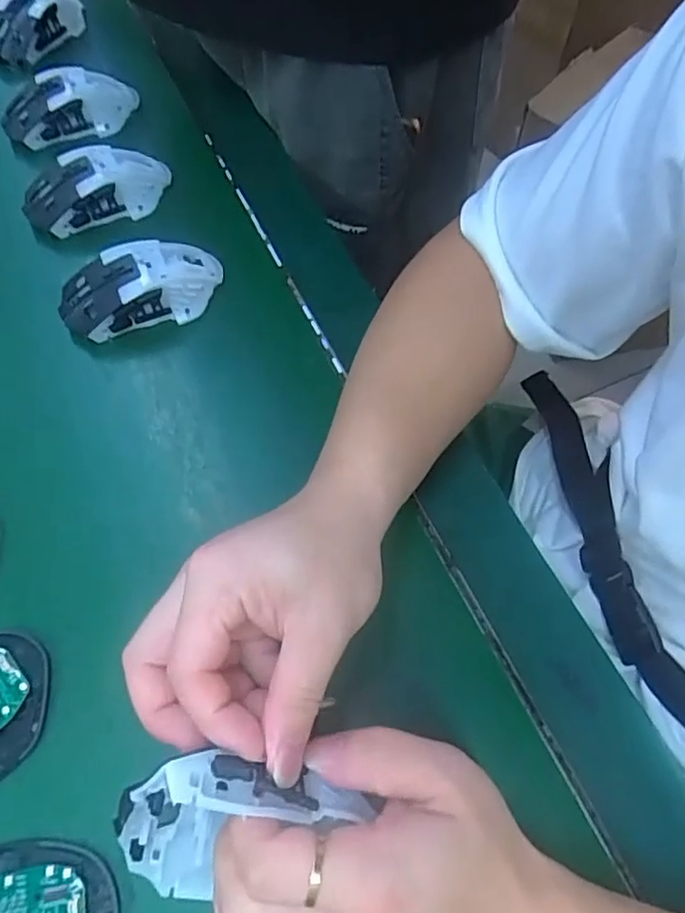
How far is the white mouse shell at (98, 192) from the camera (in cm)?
50.0
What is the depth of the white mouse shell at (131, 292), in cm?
45.3
